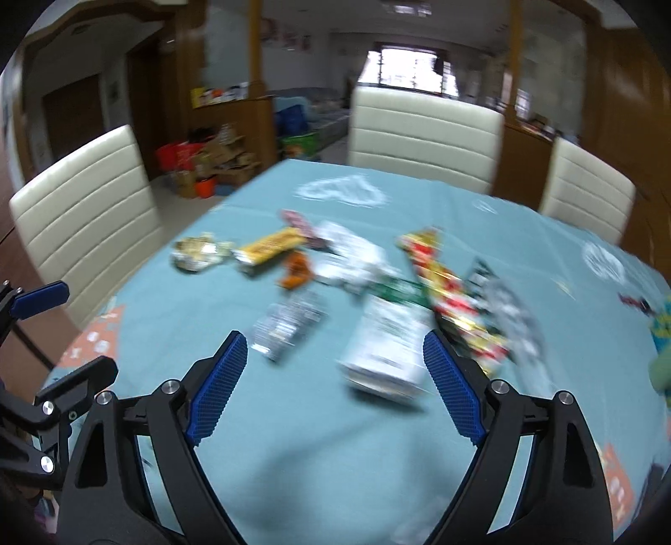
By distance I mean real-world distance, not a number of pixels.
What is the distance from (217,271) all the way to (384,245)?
0.219 metres

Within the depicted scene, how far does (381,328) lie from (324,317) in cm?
6.9

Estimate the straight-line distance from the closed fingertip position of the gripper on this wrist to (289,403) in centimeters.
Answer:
9.6

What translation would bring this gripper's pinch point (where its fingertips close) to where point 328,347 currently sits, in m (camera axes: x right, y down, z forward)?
(-0.007, 0.034, 0.096)

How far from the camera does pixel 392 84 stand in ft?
14.750

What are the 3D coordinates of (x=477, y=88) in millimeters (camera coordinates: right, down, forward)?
(2740, -3480, 3495)

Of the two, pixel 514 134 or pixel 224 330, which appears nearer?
pixel 224 330

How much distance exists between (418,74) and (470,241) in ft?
19.082

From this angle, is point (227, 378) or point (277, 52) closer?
point (227, 378)

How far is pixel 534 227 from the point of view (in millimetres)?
410

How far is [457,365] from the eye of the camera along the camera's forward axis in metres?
0.079

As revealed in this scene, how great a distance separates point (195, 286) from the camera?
0.278m

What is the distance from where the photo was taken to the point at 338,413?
0.179m

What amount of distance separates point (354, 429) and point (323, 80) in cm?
584.3

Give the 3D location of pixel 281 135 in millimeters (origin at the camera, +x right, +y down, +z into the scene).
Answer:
(-559, -1402, 2424)

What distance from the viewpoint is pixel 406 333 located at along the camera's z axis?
0.198 m

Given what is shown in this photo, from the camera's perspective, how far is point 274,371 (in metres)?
0.206

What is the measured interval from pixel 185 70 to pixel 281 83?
197.7 centimetres

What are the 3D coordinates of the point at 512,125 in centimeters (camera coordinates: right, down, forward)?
(126.8, -102.2, 130.8)

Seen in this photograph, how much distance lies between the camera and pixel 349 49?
13.474ft

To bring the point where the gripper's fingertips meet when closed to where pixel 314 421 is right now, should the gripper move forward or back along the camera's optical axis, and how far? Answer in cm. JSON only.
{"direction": "forward", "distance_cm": 4.4}

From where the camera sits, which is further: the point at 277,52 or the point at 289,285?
the point at 277,52

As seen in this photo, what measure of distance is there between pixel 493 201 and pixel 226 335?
0.565m

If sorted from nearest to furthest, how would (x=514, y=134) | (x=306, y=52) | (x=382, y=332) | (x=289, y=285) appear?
(x=382, y=332)
(x=289, y=285)
(x=514, y=134)
(x=306, y=52)

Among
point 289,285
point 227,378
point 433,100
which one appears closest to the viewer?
point 227,378

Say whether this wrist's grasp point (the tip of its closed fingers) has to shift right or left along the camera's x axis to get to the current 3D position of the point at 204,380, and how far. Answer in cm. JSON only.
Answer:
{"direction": "left", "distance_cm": 4.6}

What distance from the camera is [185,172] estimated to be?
2.046m
